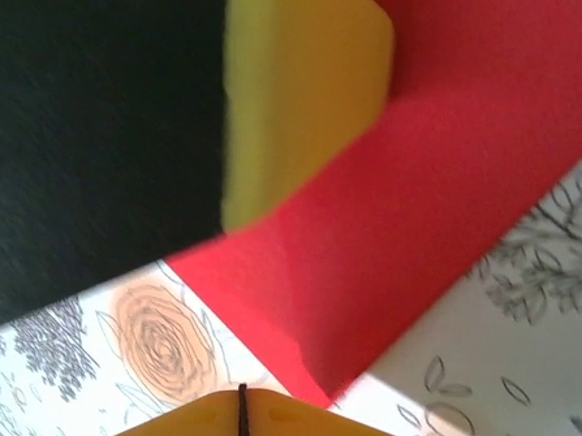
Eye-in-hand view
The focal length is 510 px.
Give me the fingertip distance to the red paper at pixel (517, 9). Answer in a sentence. The red paper at pixel (517, 9) lies roughly 0.079 m from the fingertips.
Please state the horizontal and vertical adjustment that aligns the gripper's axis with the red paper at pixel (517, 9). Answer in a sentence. The in-plane displacement from the gripper axis to the red paper at pixel (517, 9) amounts to 0.038 m to the right and 0.068 m up.
